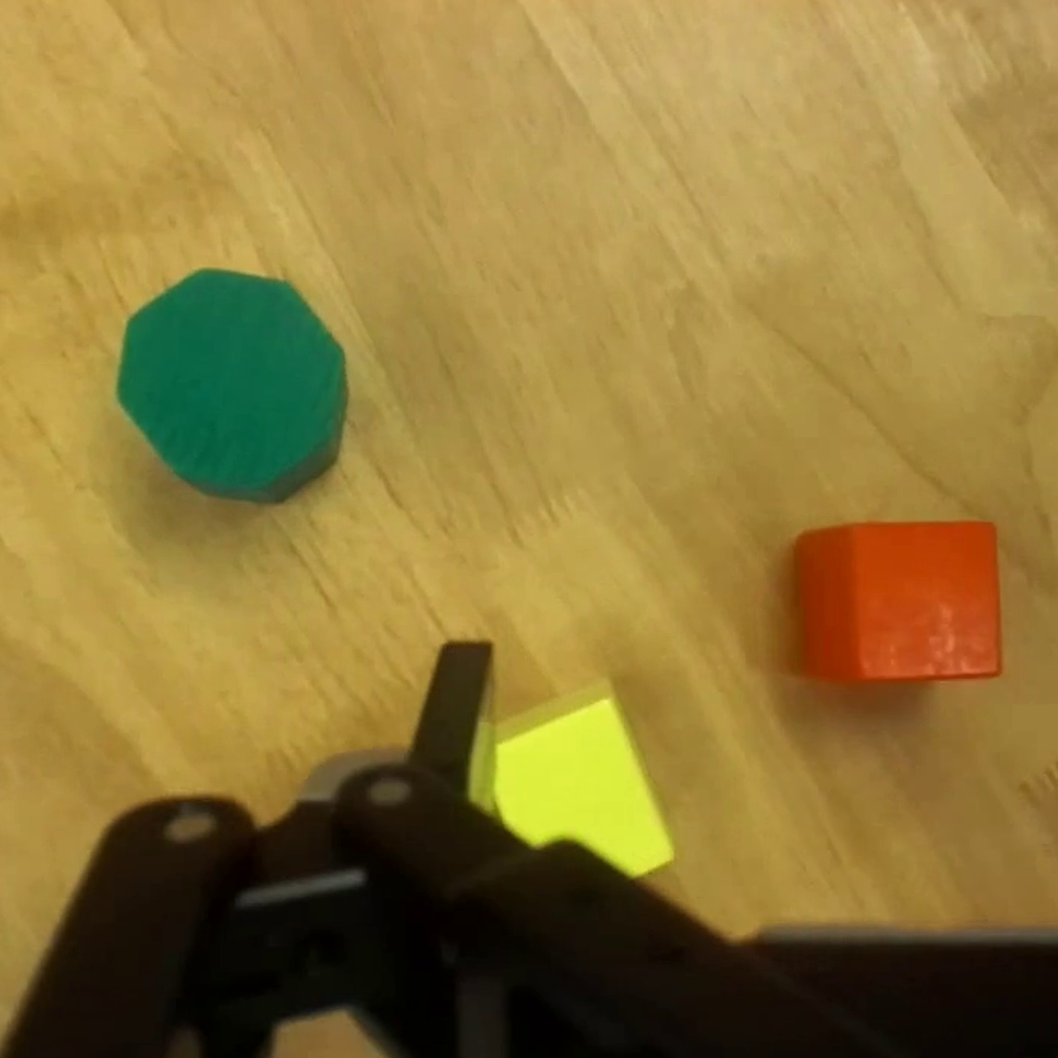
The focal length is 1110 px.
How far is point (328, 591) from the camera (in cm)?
23.3
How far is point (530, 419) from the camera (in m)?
0.242
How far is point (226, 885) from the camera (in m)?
0.100
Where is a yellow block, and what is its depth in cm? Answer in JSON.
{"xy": [571, 787], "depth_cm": 21.0}
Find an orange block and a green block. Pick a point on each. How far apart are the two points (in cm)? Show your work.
Orange block: pixel (896, 579), depth ≈ 22.5 cm
Green block: pixel (234, 358), depth ≈ 19.4 cm
Gap across the image ≈ 13.0 cm
Depth gap = 22.5 - 19.4 = 3.1 cm
Straight-line distance = √(gap across the image² + depth gap²) = √(13.0² + 3.1²) = 13.4 cm
